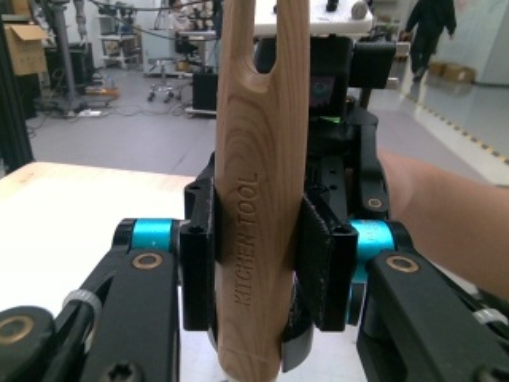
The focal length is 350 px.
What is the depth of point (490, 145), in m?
2.70
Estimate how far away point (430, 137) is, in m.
2.90
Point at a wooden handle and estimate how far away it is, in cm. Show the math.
Location: (256, 199)
Edge pixels: (216, 188), (302, 192)
Span in pixels = sqrt((302 - 216)^2 + (192 - 188)^2) = 86 px
Actual span: about 2.3 cm
Depth = focal length * actual span / span in pixels = 350 * 2.3 / 86 = 9.4 cm
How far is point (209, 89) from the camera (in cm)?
322.7
